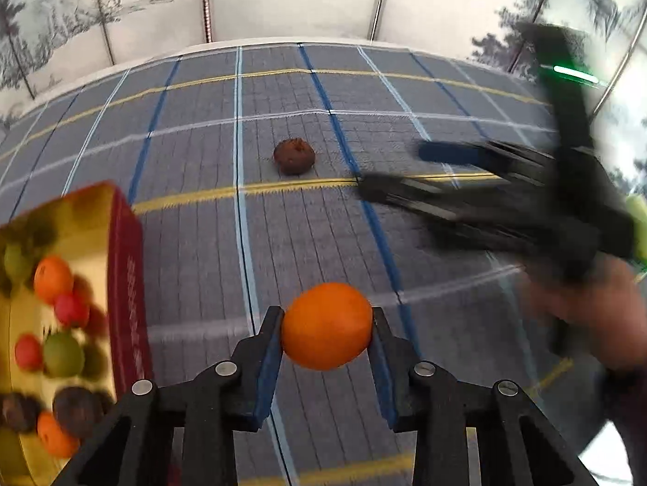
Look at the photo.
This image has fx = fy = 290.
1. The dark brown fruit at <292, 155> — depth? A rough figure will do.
23 centimetres.
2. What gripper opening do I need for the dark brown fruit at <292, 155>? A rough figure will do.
About 3 centimetres, judging by the image.
